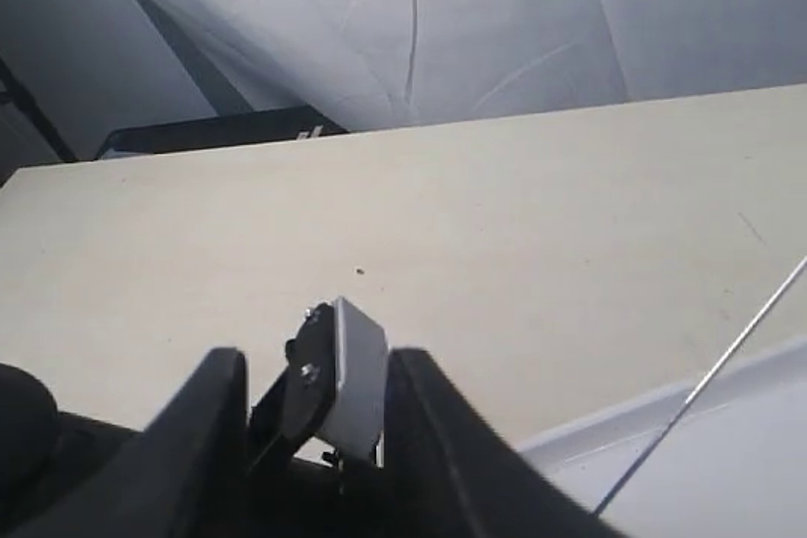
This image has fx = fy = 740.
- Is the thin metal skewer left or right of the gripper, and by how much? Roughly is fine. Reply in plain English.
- It's 289 mm to the right.
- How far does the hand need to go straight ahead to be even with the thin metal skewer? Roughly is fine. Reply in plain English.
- Looks like 301 mm.
